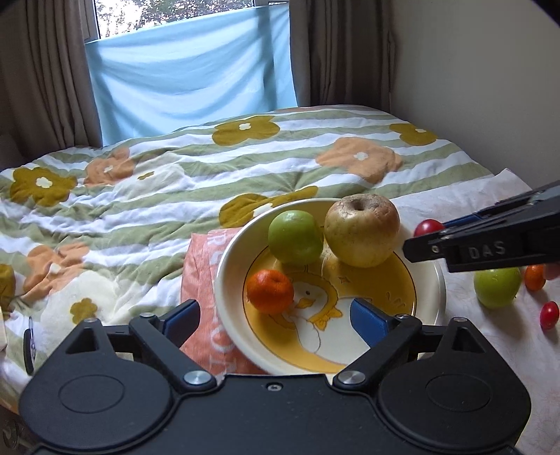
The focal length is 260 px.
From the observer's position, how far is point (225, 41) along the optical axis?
1.047 metres

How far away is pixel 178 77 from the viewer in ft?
3.622

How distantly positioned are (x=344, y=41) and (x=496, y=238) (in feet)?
4.799

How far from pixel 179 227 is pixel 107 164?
0.593 m

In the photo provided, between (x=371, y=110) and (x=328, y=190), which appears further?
(x=371, y=110)

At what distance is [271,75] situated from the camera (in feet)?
4.118

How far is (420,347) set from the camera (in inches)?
3.41

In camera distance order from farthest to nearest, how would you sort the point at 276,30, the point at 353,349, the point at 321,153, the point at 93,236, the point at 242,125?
1. the point at 276,30
2. the point at 242,125
3. the point at 321,153
4. the point at 93,236
5. the point at 353,349

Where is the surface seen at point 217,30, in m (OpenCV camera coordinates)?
(-0.295, -1.103, 0.991)

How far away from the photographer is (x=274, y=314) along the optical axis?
0.215 meters

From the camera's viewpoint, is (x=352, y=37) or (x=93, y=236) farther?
(x=352, y=37)

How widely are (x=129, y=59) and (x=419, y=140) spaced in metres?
1.429

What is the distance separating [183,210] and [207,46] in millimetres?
1015

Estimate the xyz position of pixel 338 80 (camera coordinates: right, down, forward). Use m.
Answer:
(0.354, -0.902, 1.214)

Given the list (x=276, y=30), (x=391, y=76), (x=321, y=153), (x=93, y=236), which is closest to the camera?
(x=93, y=236)

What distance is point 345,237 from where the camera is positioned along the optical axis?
0.210 meters

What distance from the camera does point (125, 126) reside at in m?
1.178

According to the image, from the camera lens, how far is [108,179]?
2.720ft

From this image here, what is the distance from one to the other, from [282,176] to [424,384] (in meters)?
0.710

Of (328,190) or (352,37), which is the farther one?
(352,37)

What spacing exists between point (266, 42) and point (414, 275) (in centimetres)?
144.1

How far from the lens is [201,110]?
1261 millimetres

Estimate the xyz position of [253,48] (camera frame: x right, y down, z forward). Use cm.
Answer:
(-11.4, -104.8, 111.4)
